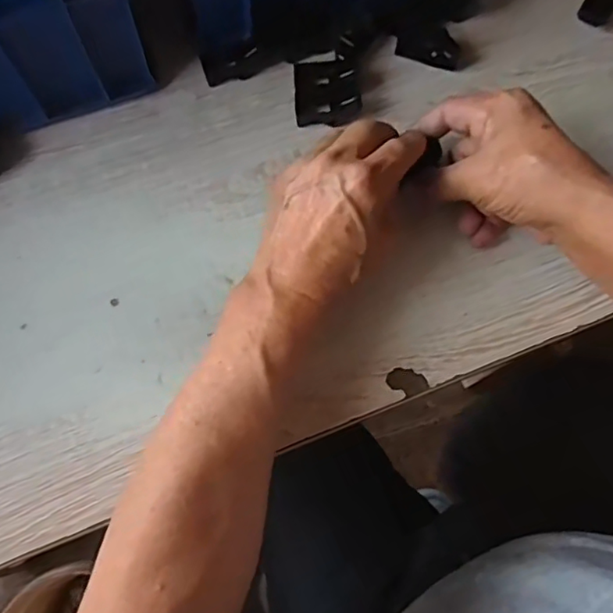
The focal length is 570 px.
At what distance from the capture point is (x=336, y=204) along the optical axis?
337mm

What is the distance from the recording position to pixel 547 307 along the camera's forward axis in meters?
0.40

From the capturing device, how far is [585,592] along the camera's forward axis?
1.116 ft

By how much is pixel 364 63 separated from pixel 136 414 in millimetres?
322

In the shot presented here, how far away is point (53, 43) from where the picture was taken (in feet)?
1.22

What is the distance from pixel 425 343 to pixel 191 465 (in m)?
0.18

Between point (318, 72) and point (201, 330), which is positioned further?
point (318, 72)

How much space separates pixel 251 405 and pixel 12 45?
281mm

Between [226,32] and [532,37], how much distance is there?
9.69 inches

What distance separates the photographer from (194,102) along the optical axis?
44.5 centimetres

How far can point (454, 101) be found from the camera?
1.267 feet

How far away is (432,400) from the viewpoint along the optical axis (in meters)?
1.12

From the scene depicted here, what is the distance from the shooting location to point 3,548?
348 millimetres

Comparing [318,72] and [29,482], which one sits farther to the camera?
[318,72]

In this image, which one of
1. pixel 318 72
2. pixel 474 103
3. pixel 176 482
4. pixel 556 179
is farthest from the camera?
pixel 318 72

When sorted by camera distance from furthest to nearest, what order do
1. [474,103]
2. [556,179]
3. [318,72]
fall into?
[318,72] → [474,103] → [556,179]

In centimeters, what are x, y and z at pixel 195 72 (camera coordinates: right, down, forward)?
(-9.1, -19.0, 45.6)

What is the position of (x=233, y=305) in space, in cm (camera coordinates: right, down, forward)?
(-4.6, 0.0, 34.7)

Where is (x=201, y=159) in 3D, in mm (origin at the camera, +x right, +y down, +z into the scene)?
(-82, -113, 431)

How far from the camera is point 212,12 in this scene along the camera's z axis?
405mm

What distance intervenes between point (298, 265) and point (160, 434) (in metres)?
0.13

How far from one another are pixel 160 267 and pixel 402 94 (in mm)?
232
